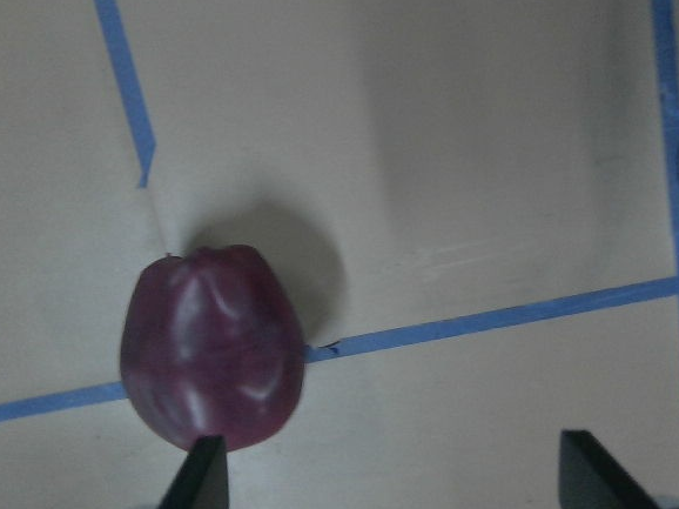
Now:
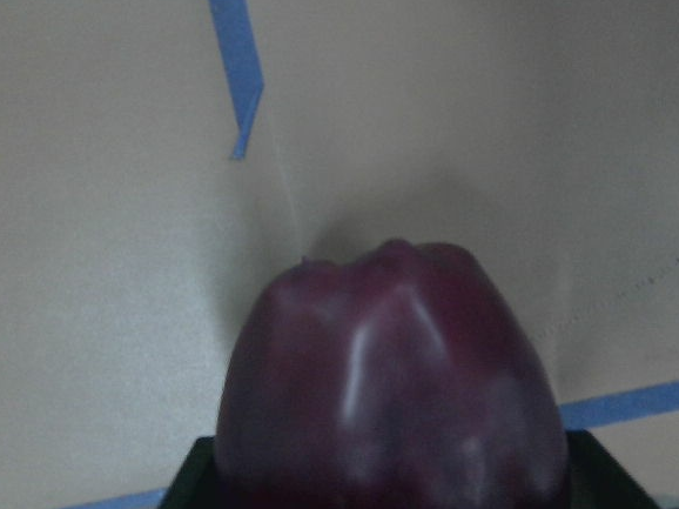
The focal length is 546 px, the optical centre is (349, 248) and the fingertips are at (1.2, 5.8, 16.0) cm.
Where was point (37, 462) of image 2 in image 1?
[30, 367]
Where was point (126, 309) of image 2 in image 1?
[81, 276]
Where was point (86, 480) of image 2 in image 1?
[61, 378]
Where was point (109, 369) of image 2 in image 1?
[73, 311]
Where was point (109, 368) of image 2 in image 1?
[73, 311]
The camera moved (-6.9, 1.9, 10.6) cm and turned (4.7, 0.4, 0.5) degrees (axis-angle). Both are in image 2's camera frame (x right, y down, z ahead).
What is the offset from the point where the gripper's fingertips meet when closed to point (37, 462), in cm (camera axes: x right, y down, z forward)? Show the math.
Same point in image 1: (30, 367)
Lens distortion: small
Corrected for the turn = (30, 367) rotated by (-4.7, -0.4, -0.5) degrees = (19, 418)
Parallax in y = 418 − 462 = -44 px
Pixels from centre = 418 − 248 = 170 px
Depth = (focal length × move down − pixels from centre × move ahead) / parallax = (546 × 1.9 − 170 × 10.6) / (-44) = (1037.4 − 1802) / (-44) = -764.6 / (-44) = 17.4 cm
Right of the camera = (x − centre x) × depth / focal length = (37 − 349) × 17.4 / 546 = -9.9 cm
Down from the camera = (y − centre y) × depth / focal length = (462 − 248) × 17.4 / 546 = 6.8 cm
Offset = (right, down, depth) − fingertips = (-9.9, 6.8, 17.4) − (1.2, 5.8, 16.0) = (-11.1, 1.0, 1.4) cm
Is that point where the fingertips would close? no
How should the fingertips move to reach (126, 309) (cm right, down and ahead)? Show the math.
Same point in image 1: (81, 276)
Lens distortion: small
Corrected for the turn = (81, 276) rotated by (-4.7, -0.4, -0.5) degrees = (75, 324)
Parallax in x = 75 − 126 = -51 px
Pixels from centre = 75 − 349 = -274 px
Depth = (focal length × move right − pixels from centre × move ahead) / parallax = (546 × (-6.9) − (-274) × 10.6) / (-51) = (-3767.4 − (-2904.4)) / (-51) = -863 / (-51) = 16.9 cm
Right of the camera = (x − centre x) × depth / focal length = (126 − 349) × 16.9 / 546 = -6.9 cm
Down from the camera = (y − centre y) × depth / focal length = (309 − 248) × 16.9 / 546 = 1.9 cm
Offset = (right, down, depth) − fingertips = (-6.9, 1.9, 16.9) − (1.2, 5.8, 16.0) = (-8.1, -3.9, 0.9) cm
Is that point where the fingertips would close? no
